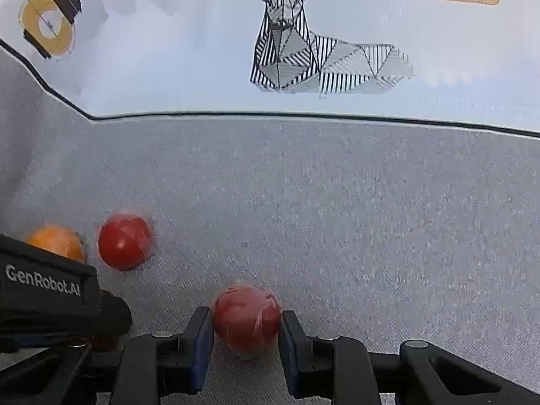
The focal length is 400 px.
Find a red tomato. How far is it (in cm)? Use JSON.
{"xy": [126, 239], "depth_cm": 20.8}
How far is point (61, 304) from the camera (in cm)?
9.9
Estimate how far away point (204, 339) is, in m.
0.111
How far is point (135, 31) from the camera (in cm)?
34.4
